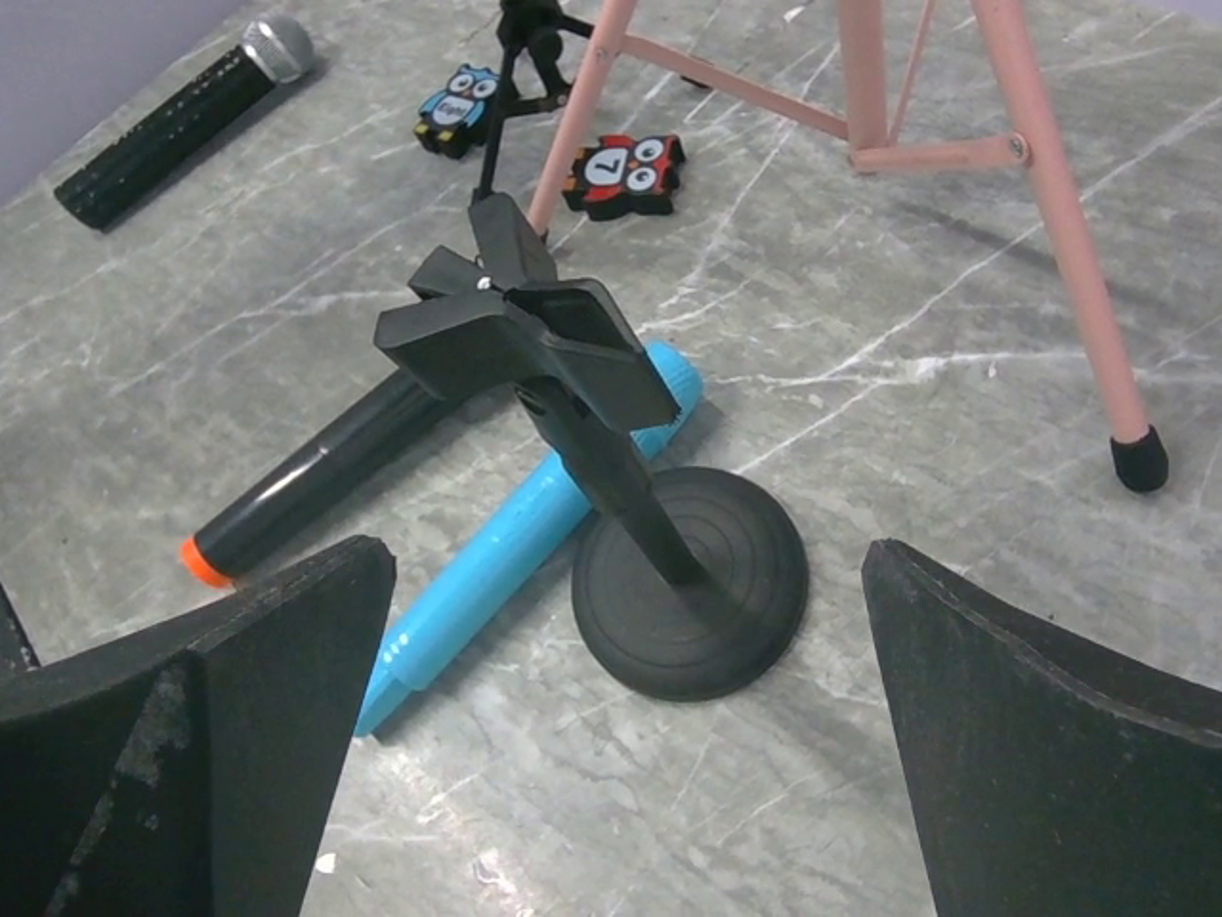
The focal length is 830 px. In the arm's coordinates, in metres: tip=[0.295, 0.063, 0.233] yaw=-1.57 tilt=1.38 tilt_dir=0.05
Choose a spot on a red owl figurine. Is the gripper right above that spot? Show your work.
Red owl figurine: pixel (623, 180)
Going straight down, the gripper lands at: (785, 758)
Gap right in the picture ≈ -0.070 m
Gap up in the picture ≈ 0.329 m
Picture right, in the arm's axes = (cos(yaw), sin(yaw)) = (cos(-1.57), sin(-1.57)) = (0.001, -1.000)
Picture up, in the arm's axes = (-sin(yaw), cos(yaw)) = (1.000, 0.001)
Move = gap right × picture right + gap up × picture up = -0.070 × (0.001, -1.000) + 0.329 × (1.000, 0.001) = (0.329, 0.070) m
Goal = tip + move = (0.295, 0.063) + (0.329, 0.070) = (0.624, 0.133) m
Distance to move = √(0.329² + 0.070²) = 0.336 m
Lined up (within 0.02 m)? 0.336 ≥ 0.02, so no
